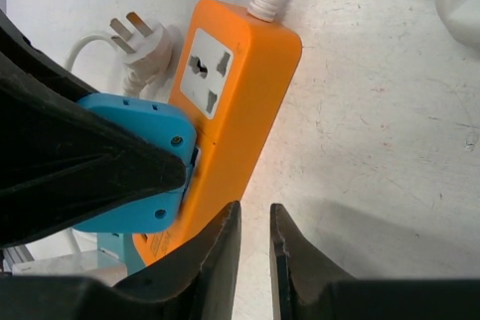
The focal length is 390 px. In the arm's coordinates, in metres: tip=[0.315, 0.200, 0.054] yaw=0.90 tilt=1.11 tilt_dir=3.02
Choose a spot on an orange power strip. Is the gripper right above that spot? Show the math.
Orange power strip: pixel (240, 59)
Going straight down, the gripper lands at: (321, 205)
Error right in the image ≈ -0.016 m
Error up in the image ≈ 0.063 m
Image right, in the arm's axes = (cos(yaw), sin(yaw)) = (cos(0.90), sin(0.90)) = (0.622, 0.783)
Image up, in the arm's axes = (-sin(yaw), cos(yaw)) = (-0.783, 0.622)
Move = error right · image right + error up · image up = -0.016 · (0.622, 0.783) + 0.063 · (-0.783, 0.622) = (-0.059, 0.027) m
Goal = tip + move = (0.315, 0.200) + (-0.059, 0.027) = (0.256, 0.227) m
Length of the move = √((-0.059)² + 0.027²) = 0.065 m
Lined up (within 0.02 m)? 0.065 ≥ 0.02, so no
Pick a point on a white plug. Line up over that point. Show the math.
White plug: pixel (145, 50)
Going straight down, the gripper lands at: (321, 205)
Error right in the image ≈ -0.116 m
Error up in the image ≈ 0.088 m
Image right, in the arm's axes = (cos(yaw), sin(yaw)) = (cos(0.90), sin(0.90)) = (0.622, 0.783)
Image up, in the arm's axes = (-sin(yaw), cos(yaw)) = (-0.783, 0.622)
Move = error right · image right + error up · image up = -0.116 · (0.622, 0.783) + 0.088 · (-0.783, 0.622) = (-0.141, -0.036) m
Goal = tip + move = (0.315, 0.200) + (-0.141, -0.036) = (0.174, 0.164) m
Length of the move = √((-0.141)² + (-0.036)²) = 0.146 m
Already lined up (within 0.02 m)? 0.146 ≥ 0.02, so no
